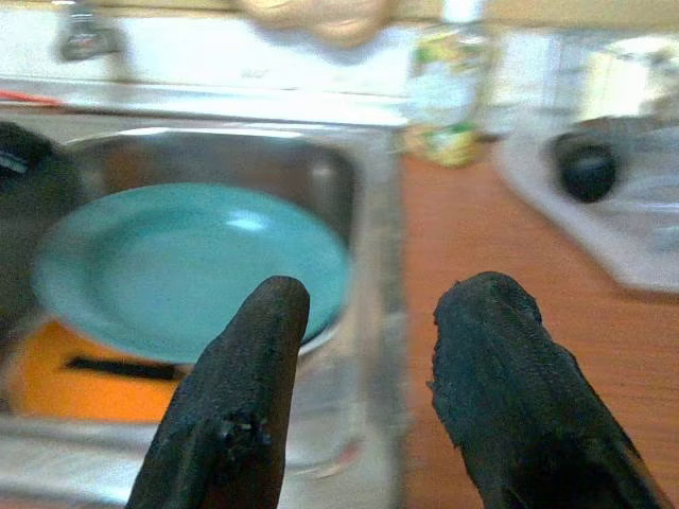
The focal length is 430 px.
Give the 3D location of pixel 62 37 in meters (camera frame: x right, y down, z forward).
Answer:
(-0.365, -0.280, 0.561)

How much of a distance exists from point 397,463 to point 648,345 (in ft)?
0.51

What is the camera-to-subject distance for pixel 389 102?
1.679 ft

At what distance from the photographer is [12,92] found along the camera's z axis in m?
0.56

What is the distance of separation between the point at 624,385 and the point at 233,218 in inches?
12.00

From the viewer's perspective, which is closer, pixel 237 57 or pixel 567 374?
pixel 567 374

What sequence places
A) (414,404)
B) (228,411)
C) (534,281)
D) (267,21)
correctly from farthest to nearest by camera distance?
(267,21), (534,281), (414,404), (228,411)

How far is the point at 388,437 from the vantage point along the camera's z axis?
0.584 feet

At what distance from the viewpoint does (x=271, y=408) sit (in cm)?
6.4

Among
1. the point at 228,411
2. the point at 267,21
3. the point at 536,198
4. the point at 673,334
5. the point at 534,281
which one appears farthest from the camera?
the point at 267,21

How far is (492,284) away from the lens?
0.09 metres

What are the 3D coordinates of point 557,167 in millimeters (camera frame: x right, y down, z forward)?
(177, -67, 343)

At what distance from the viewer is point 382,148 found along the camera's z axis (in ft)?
1.43

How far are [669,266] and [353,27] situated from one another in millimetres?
397

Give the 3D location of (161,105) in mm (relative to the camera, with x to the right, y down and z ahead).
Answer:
(-225, -183, 540)

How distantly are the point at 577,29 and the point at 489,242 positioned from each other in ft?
1.03

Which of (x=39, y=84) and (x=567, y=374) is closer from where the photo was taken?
(x=567, y=374)

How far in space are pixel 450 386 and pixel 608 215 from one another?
10.97 inches

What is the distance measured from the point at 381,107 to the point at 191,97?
24.3 cm

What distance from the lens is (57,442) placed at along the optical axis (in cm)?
17.5

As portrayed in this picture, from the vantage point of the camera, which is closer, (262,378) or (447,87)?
(262,378)

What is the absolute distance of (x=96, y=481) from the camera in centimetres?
16.2

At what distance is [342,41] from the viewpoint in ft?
1.66
